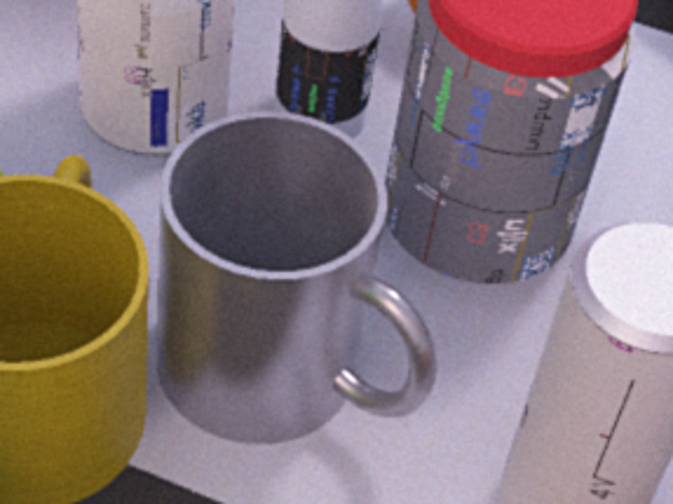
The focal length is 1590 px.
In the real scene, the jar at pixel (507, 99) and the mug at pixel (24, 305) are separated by 20.2 cm, point to point.
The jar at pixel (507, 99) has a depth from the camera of 58.1 cm.
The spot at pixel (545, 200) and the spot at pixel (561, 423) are 12.3 cm apart.
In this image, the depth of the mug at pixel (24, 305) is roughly 61.6 cm.
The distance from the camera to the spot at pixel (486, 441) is 61.6 cm.
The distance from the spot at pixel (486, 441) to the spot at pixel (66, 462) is 16.3 cm.
